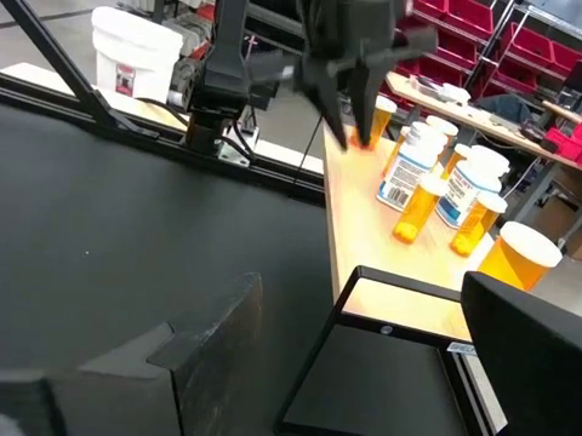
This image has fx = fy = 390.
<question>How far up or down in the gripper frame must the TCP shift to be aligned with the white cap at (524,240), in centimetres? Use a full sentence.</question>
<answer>The up/down offset of the white cap at (524,240) from the tool axis, in the gripper's frame, is 6.2 centimetres down.</answer>
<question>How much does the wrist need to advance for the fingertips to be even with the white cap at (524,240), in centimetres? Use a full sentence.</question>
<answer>Depth-wise, along the approach, the white cap at (524,240) lies in front of the fingers by 17.4 centimetres.</answer>
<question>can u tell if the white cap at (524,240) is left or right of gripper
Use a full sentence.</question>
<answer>Aligning the TCP with the white cap at (524,240) requires a shift to the right.</answer>
